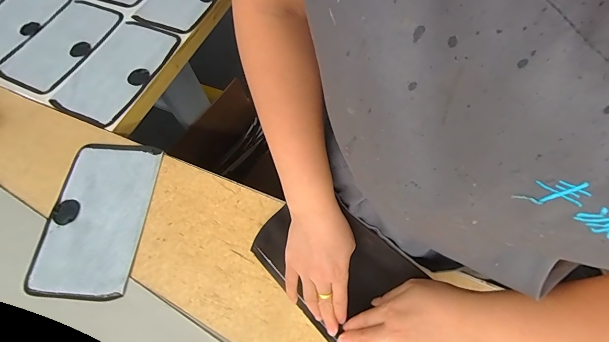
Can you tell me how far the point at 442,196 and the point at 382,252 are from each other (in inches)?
8.64

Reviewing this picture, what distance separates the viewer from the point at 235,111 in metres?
1.14

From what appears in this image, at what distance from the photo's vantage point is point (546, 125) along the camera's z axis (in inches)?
4.58

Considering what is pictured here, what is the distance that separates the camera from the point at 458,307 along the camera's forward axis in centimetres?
28.7

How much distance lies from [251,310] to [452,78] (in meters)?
0.36

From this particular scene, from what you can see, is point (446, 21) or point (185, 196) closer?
point (446, 21)

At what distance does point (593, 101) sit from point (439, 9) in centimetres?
6.4

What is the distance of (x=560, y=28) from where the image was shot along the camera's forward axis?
0.337 feet

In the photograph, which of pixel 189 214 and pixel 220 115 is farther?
pixel 220 115

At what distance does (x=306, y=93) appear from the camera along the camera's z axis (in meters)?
0.30

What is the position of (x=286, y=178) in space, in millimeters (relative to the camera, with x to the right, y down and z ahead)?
(-18, 7, 325)

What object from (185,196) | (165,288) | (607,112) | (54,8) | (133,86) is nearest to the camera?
(607,112)

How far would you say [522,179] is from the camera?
0.13 m

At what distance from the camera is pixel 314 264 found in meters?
0.35

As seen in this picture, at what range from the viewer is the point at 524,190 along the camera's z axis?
0.14 m

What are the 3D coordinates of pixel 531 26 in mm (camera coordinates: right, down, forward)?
(77, -49, 108)

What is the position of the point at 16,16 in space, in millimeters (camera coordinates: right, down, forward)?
(-581, -312, 644)

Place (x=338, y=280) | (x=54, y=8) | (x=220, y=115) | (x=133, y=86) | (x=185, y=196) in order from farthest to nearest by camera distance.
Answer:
(x=220, y=115)
(x=54, y=8)
(x=133, y=86)
(x=185, y=196)
(x=338, y=280)

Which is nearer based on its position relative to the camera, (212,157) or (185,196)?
(185,196)

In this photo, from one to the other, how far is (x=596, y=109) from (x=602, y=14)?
0.03m

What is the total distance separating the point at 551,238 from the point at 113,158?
53.5cm

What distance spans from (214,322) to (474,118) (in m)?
0.38

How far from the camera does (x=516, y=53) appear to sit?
11.3 cm
